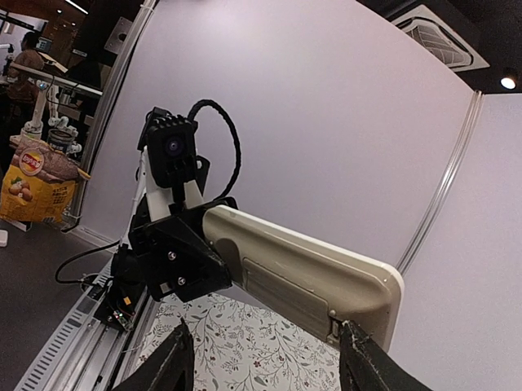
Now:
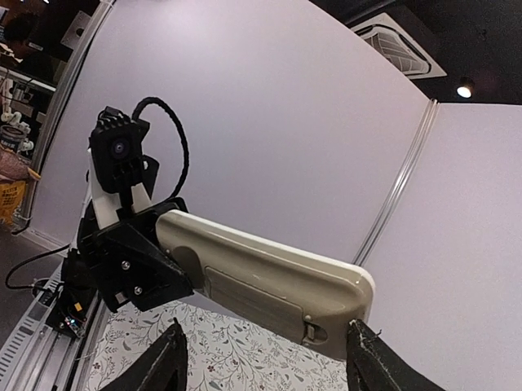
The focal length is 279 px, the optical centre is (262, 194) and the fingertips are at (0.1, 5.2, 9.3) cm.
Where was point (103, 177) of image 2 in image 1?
[157, 173]
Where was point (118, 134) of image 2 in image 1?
[173, 133]
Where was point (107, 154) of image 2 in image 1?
[161, 151]
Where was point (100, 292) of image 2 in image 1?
[148, 285]
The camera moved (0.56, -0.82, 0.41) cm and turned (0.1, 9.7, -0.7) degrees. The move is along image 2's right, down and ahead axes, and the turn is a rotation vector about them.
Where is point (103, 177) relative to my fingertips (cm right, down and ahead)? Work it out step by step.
In image 1: (157, 173)
Lens distortion: too large to triangulate
Depth ≈ 17.5 cm
Right of the camera ≈ -11.2 cm
Down from the camera ≈ -1.1 cm
Offset = (right, down, depth) - fingertips = (-11.2, -1.1, 17.5) - (0.1, 5.2, 9.3) = (-11.3, -6.3, 8.2) cm
Would closing now pinch that exact spot? no
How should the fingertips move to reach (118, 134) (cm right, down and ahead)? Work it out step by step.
In image 1: (173, 133)
Lens distortion: too large to triangulate
Depth ≈ 17.3 cm
Right of the camera ≈ -10.0 cm
Down from the camera ≈ -4.1 cm
Offset = (right, down, depth) - fingertips = (-10.0, -4.1, 17.3) - (0.1, 5.2, 9.3) = (-10.1, -9.3, 8.0) cm
Would closing now pinch that exact spot? no
